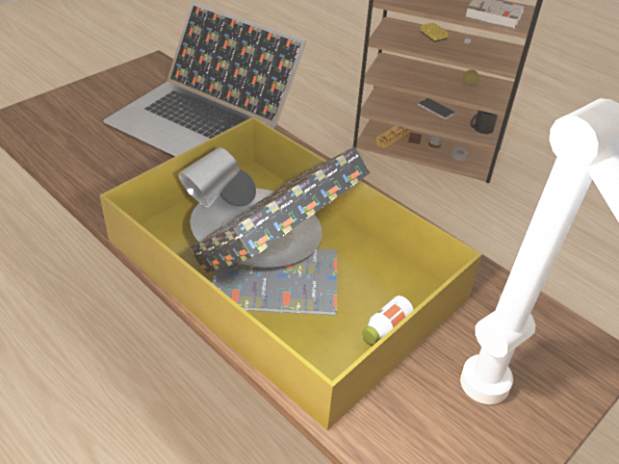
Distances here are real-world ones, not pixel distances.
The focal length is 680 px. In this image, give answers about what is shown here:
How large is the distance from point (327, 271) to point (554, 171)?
0.570m

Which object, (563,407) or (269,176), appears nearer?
(563,407)

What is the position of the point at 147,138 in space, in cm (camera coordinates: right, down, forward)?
(-38.7, -22.4, 161.6)

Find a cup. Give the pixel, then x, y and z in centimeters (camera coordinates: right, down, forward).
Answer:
[209,176], at (-19.7, -10.9, 133.1)

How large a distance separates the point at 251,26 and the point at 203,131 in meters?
0.296

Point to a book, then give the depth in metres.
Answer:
(284, 285), 1.287 metres

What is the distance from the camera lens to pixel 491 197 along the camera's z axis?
260.7 cm

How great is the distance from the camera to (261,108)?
1690 mm

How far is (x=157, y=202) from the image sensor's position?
4.630 ft

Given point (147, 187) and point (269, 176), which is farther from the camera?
point (269, 176)

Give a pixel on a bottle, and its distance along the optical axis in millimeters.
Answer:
(386, 319), 1195 millimeters

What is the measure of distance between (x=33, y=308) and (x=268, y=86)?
1.051 m

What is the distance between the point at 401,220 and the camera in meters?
1.321

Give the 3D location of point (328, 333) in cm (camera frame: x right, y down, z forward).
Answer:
(3.4, 18.2, 122.2)

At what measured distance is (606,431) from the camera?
74.20 inches

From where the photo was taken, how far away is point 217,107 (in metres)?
1.728

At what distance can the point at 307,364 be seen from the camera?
1028 mm

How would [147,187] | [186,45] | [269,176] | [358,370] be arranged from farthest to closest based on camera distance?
[186,45], [269,176], [147,187], [358,370]

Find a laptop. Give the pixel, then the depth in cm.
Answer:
(214, 83), 174.6 cm

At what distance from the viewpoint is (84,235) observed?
2350 millimetres

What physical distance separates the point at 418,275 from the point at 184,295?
0.454 metres
